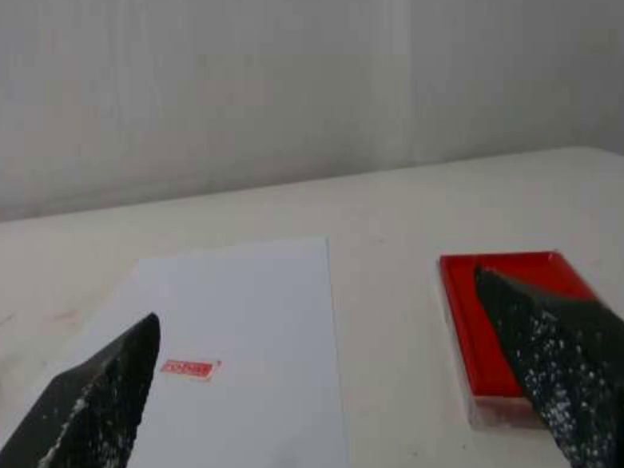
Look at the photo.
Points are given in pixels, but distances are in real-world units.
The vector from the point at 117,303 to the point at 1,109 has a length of 451 mm.
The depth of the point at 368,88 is 619 mm.
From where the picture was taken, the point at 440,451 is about 193 mm away.
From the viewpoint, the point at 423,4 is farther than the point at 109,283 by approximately 201 mm.
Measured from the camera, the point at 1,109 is 599 mm away.
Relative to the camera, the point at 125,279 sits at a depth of 392 mm.
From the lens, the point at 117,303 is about 351 mm away.
